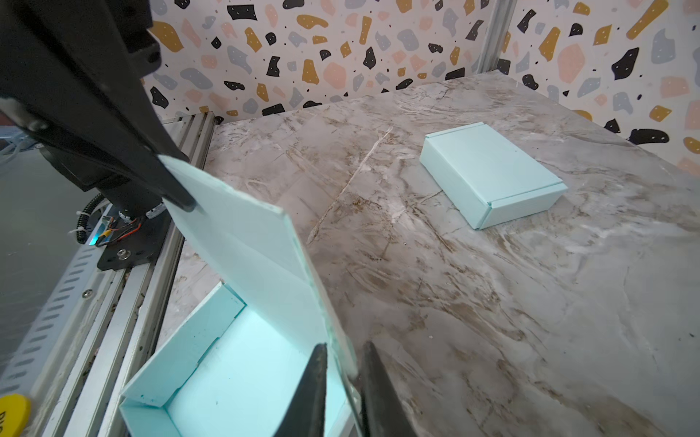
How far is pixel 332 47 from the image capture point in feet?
1.870

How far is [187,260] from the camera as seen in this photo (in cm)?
31.3

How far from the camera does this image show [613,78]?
423mm

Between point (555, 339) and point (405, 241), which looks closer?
point (555, 339)

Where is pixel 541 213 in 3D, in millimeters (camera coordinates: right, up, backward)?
(255, 3, -317)

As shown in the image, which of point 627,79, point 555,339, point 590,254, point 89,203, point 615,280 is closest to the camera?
point 555,339

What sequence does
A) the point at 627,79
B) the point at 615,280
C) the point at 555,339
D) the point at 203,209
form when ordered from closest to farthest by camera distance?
the point at 203,209, the point at 555,339, the point at 615,280, the point at 627,79

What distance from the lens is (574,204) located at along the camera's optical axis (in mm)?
322

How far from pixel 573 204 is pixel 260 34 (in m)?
0.630

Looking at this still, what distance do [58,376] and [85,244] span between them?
0.178 m

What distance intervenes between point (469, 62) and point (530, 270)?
0.604m

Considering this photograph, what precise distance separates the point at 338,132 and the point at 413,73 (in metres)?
0.320

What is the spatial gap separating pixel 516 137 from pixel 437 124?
135 mm

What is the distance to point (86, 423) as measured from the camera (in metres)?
0.208

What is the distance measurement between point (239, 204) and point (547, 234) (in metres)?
0.354

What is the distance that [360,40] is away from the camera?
573mm

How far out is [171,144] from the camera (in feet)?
0.340

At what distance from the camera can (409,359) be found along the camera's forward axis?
0.221 metres

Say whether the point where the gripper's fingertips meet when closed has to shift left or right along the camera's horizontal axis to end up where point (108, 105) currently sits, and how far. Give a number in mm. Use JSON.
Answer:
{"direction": "left", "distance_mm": 86}

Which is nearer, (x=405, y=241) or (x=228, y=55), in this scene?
(x=405, y=241)

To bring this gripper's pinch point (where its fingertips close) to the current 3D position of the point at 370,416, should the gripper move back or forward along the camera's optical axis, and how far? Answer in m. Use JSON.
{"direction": "back", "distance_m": 0.032}

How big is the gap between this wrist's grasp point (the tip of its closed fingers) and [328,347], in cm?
1.3

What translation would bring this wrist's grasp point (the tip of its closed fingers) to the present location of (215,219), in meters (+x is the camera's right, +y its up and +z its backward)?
(-0.055, 0.049, -0.012)

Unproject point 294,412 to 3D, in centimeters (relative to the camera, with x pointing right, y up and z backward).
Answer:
(-1.3, -4.7, -6.3)

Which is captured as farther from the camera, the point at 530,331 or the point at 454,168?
the point at 454,168

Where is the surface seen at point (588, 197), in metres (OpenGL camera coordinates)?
(0.327, 0.023, -0.327)

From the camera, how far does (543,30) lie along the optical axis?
0.518 metres
